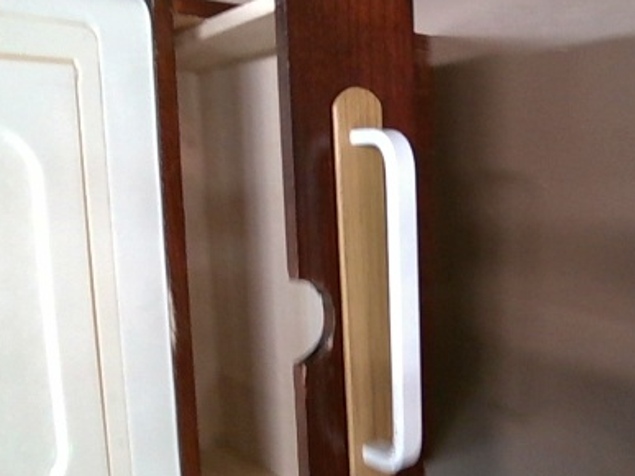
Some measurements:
1. Of the surface at (342, 120) and the surface at (146, 271), which one is farther from the camera?
surface at (146, 271)
2. Depth estimate for the surface at (589, 258), please. Report lengths in cm. Just the number.
36.7
3. Distance from camera: which is greater, the surface at (491, 314) or the surface at (322, 424)?
surface at (491, 314)
4. Say the depth of the surface at (353, 442). Report lengths in cm. Just the number.
32.1
5. Can you tell how far the surface at (576, 97) is from the camera? Report lengths in cm. Just the number.
36.4
6. How far would I have to move to get from the surface at (353, 442) to the surface at (491, 314) in a straight line? Report lengths in cm. Just the number.
16.5
7. Distance from the surface at (322, 424) to the surface at (589, 258)? Report lengths in cm. Just the number.
18.8
